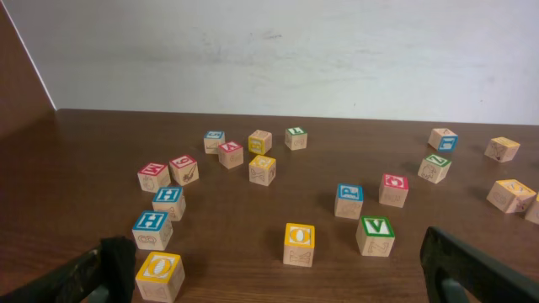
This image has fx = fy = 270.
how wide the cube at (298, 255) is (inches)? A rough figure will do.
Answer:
1 in
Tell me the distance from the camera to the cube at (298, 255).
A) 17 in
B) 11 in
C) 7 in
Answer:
B
